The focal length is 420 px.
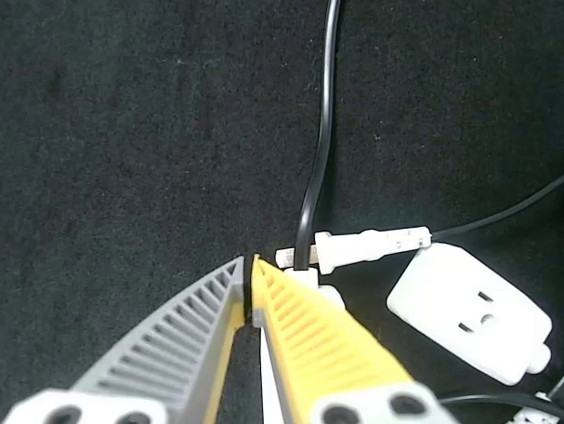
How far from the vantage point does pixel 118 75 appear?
164 millimetres

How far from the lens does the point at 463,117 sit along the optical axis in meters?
0.16

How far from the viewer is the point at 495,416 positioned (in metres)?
0.16

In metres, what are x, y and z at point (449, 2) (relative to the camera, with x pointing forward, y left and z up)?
(0.166, -0.065, 0.082)

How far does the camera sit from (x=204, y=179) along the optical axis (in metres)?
0.16

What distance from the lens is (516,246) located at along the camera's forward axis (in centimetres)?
16.1

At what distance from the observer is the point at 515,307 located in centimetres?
14.0

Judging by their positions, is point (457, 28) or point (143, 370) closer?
point (143, 370)

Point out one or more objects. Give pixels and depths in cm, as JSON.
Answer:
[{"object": "socket", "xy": [470, 312], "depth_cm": 13.7}]

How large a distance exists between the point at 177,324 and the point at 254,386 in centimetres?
7.1

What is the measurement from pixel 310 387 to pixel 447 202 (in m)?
0.10

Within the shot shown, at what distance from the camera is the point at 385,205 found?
0.16 metres

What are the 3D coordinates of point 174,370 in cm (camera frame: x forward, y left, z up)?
(8.5, 2.1, -3.2)

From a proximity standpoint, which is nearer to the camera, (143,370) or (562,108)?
(143,370)

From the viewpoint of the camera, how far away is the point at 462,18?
166 millimetres

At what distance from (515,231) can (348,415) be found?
11.9 centimetres

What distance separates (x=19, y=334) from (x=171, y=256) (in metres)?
0.07
